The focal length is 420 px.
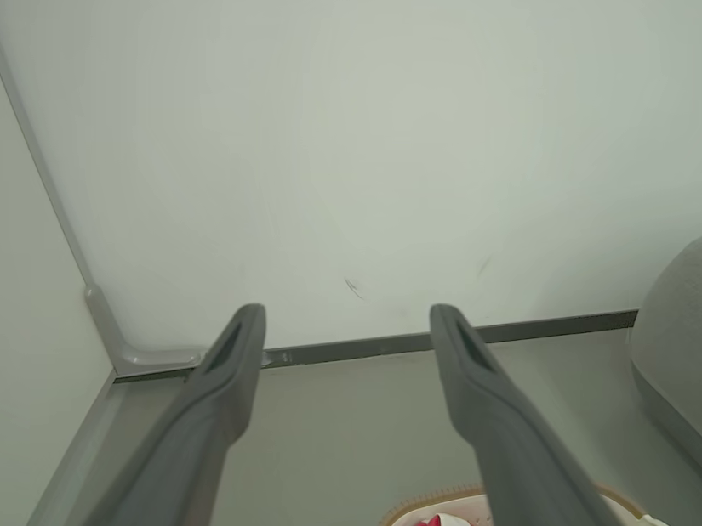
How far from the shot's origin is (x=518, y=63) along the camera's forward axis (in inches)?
27.04

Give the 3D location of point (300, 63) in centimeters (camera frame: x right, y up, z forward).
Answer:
(-8.1, 32.2, 67.1)

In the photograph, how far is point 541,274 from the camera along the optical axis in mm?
877

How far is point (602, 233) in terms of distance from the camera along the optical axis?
842mm

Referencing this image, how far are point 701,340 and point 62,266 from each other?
0.99m

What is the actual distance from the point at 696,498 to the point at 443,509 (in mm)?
432

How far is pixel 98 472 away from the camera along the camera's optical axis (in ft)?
2.34

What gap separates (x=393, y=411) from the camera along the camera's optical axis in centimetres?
78.9

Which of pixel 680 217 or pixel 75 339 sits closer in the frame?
pixel 75 339

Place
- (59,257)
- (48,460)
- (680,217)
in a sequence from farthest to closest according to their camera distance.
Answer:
1. (680,217)
2. (59,257)
3. (48,460)

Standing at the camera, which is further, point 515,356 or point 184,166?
point 515,356

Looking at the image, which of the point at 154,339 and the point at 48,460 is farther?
the point at 154,339

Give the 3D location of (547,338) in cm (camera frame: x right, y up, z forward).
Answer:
(44.1, -17.1, 93.5)

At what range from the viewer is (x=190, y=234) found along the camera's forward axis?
78.7cm

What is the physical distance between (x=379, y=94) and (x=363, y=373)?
54.9 centimetres

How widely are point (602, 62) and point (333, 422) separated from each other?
789 millimetres

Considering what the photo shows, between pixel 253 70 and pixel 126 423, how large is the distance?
69.6 centimetres

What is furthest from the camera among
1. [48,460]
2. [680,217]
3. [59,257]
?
[680,217]

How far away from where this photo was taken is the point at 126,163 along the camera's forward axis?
2.373 ft

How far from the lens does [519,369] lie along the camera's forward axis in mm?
861

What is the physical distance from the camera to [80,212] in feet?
2.47

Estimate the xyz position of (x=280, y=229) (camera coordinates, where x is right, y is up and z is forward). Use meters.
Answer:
(-0.133, 0.063, 0.796)

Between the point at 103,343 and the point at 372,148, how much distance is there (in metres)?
0.64
